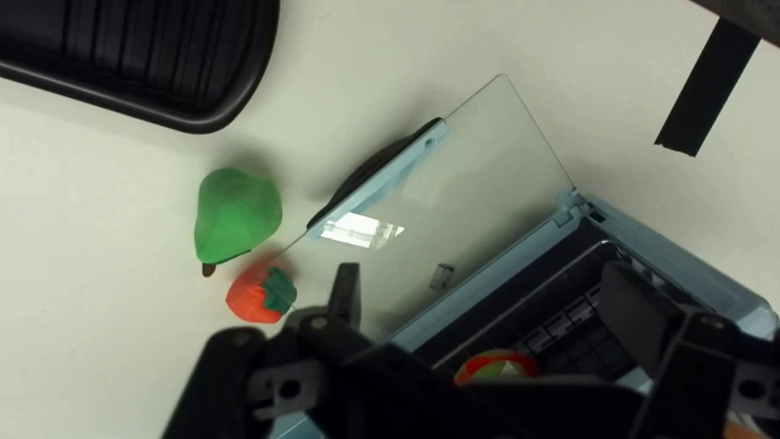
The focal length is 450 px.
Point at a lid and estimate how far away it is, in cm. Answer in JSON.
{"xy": [464, 191], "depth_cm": 40.8}
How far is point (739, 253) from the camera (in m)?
0.494
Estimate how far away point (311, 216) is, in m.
0.396
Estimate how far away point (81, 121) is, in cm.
33.8
